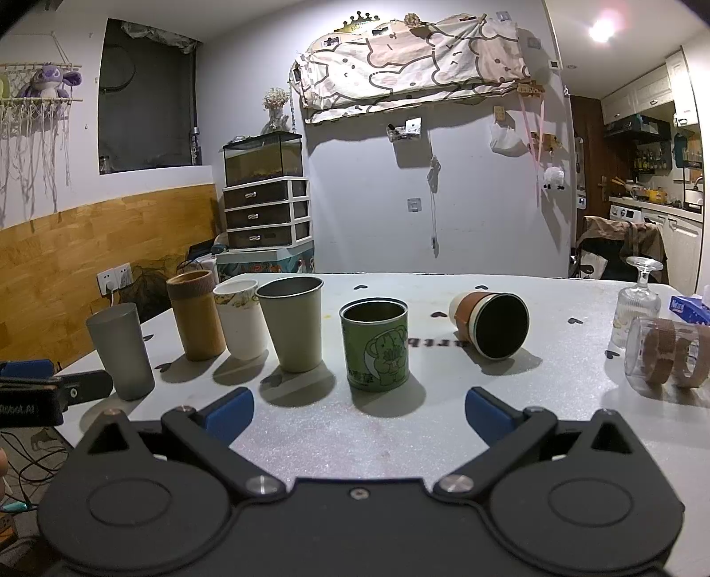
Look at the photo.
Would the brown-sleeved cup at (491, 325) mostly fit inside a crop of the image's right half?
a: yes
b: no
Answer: a
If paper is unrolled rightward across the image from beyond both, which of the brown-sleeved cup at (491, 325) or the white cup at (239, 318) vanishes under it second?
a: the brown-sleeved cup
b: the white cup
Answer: a
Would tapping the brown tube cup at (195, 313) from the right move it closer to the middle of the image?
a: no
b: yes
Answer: a
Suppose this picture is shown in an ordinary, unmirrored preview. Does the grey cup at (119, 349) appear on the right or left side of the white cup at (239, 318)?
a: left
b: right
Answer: a
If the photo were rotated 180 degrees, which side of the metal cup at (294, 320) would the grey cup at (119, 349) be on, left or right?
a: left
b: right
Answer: b
